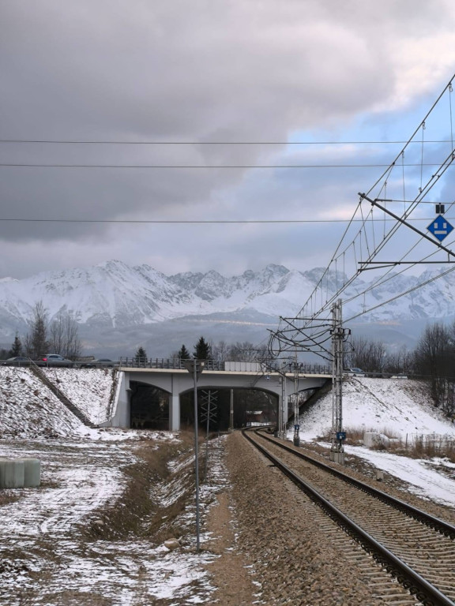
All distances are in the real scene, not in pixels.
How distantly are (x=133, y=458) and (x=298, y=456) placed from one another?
410 inches

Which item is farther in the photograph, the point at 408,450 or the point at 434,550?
the point at 408,450

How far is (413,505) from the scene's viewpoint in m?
20.9

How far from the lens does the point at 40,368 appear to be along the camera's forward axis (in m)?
77.3

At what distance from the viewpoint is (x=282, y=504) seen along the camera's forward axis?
20016 mm

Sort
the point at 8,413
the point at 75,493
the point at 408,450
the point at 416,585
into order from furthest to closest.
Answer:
the point at 8,413
the point at 408,450
the point at 75,493
the point at 416,585

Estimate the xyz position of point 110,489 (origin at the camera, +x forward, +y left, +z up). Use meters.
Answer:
(26.77, 4.78, -7.62)

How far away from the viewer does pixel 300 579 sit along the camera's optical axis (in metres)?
11.8

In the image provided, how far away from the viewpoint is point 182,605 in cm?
1150

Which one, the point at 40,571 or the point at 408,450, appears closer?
the point at 40,571

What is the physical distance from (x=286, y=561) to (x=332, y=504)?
7.17 meters

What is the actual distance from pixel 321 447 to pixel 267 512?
36295 millimetres

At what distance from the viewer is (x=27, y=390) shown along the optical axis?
66625 mm

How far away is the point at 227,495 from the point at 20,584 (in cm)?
1284

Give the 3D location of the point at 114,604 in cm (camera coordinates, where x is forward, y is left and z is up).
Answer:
(1182, 203, -544)

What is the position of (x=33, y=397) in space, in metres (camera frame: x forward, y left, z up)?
(65.31, 19.30, -9.39)

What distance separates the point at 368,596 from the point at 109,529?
444 inches

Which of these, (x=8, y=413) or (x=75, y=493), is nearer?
(x=75, y=493)

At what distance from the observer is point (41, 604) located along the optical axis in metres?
11.6

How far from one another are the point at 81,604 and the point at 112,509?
11.1 m

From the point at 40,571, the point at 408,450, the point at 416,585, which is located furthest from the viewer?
the point at 408,450

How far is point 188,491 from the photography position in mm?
26328

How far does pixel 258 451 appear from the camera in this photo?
44.7 metres
